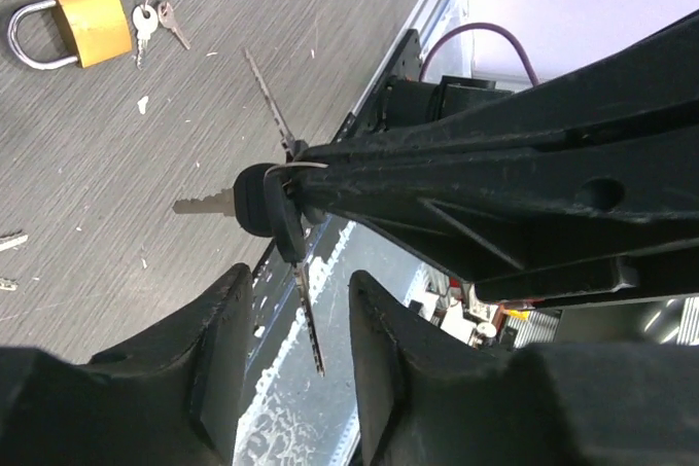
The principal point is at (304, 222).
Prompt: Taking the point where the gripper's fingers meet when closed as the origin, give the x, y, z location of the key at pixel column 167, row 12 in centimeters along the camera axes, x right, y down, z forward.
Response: (-7.9, -14.2, 11.3)

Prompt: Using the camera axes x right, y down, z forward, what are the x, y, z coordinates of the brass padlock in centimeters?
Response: (-10.4, -10.0, 21.6)

